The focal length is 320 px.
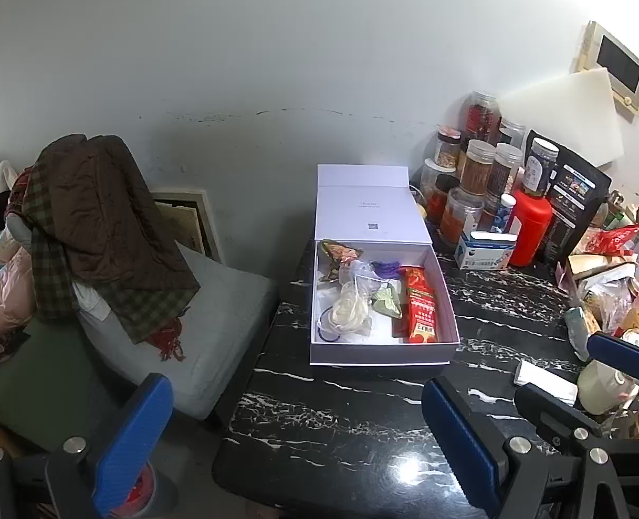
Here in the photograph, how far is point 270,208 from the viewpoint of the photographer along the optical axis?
3.309ft

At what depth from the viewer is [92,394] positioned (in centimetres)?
84.3

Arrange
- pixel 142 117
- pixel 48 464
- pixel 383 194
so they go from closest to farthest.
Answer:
1. pixel 48 464
2. pixel 383 194
3. pixel 142 117

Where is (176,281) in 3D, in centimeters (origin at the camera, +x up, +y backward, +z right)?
(-6.3, -92.6, -44.1)

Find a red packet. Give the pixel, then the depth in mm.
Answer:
[419,306], 511 mm

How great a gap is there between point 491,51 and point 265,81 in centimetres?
55.8

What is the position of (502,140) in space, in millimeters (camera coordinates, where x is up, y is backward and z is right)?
(266, -592, 402)

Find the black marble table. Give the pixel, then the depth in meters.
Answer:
(348, 435), 0.386 meters

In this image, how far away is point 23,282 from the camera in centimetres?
65.3

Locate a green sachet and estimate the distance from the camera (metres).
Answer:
[385, 305], 0.523 metres

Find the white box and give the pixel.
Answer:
(379,356)

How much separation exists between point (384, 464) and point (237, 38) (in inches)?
36.63

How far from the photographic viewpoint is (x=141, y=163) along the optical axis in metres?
0.996

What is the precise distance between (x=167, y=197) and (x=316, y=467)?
101.6 centimetres

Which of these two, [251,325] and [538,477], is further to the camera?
[251,325]

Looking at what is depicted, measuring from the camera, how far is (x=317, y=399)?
0.426 meters

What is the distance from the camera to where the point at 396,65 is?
0.637 meters

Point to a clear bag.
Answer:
(348, 306)

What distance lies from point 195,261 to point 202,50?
67.3 centimetres

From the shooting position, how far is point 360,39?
0.612 meters

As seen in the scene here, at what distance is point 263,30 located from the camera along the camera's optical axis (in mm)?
636

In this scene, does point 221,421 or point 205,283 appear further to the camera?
point 205,283
